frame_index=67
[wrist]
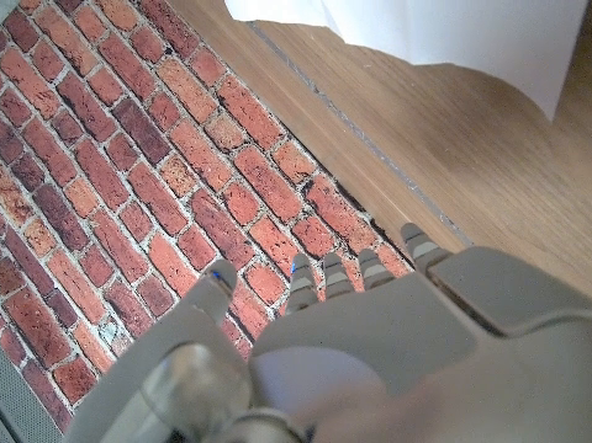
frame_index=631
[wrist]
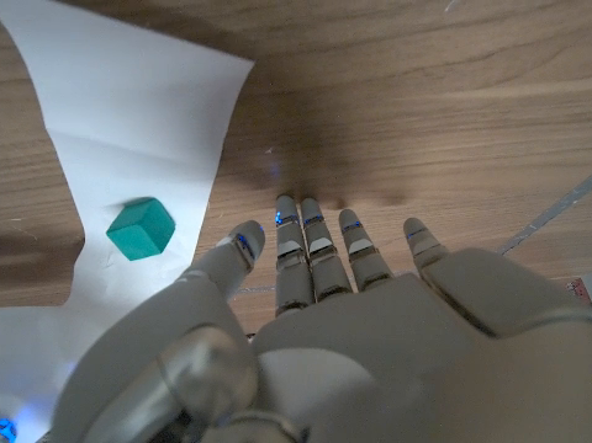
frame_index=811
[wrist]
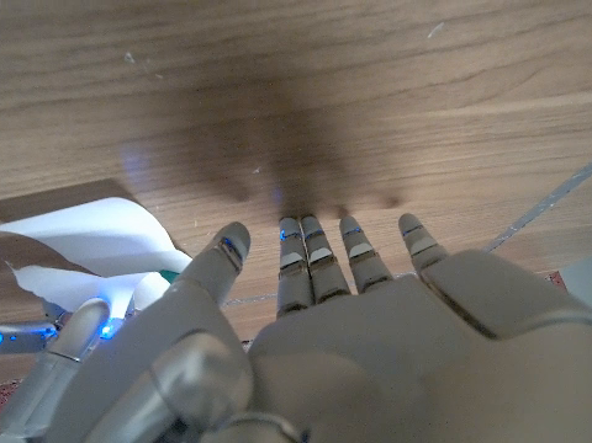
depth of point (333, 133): 138 millimetres
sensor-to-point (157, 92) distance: 107 millimetres
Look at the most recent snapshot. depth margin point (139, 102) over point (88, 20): 22 millimetres
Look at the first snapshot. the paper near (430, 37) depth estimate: 142 millimetres
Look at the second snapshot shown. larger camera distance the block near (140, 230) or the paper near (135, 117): The block
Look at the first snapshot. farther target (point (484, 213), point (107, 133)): Point (107, 133)
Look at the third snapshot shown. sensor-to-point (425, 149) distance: 159 millimetres
